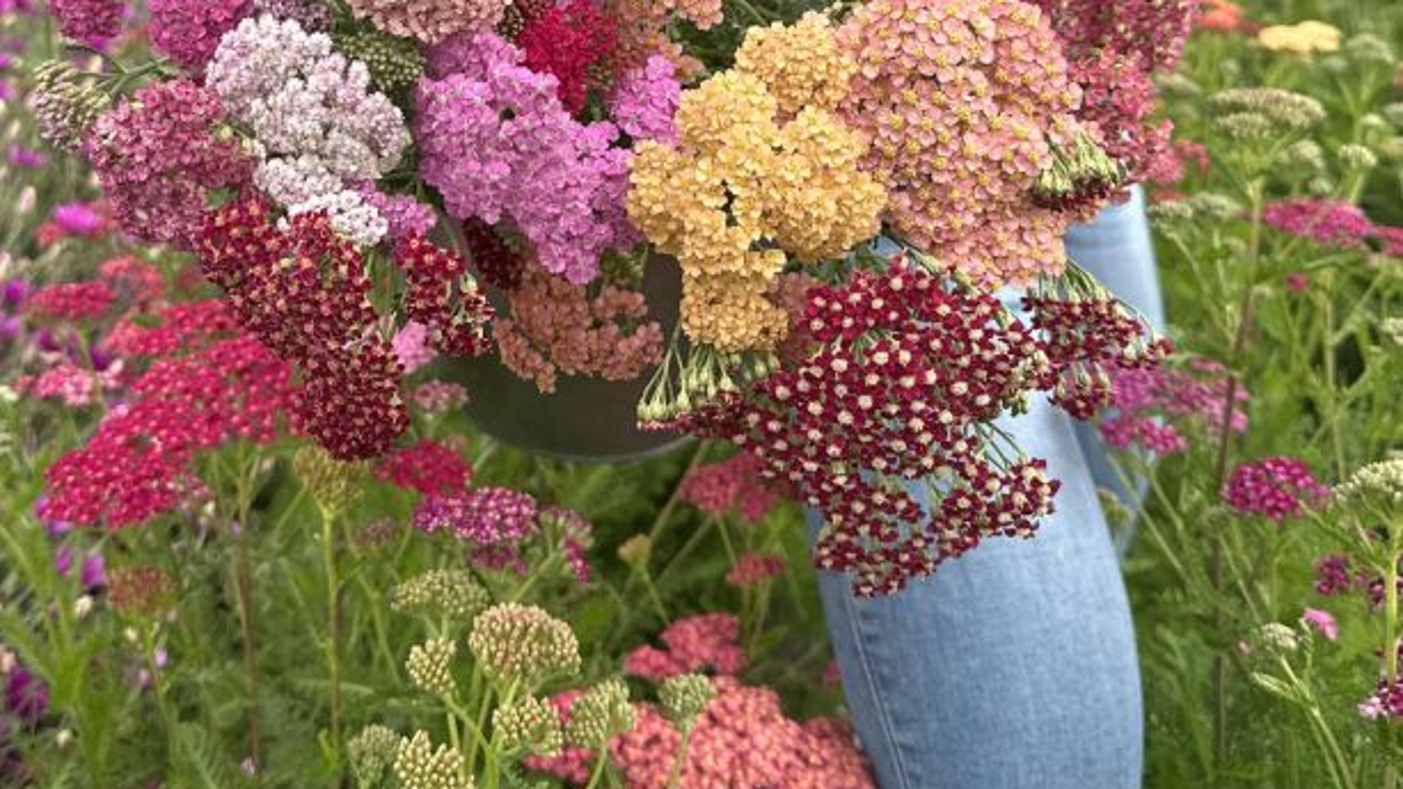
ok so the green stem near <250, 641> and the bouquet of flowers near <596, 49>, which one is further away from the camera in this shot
green stem

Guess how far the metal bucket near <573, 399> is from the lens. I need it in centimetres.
93.0

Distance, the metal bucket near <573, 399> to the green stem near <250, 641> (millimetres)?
191

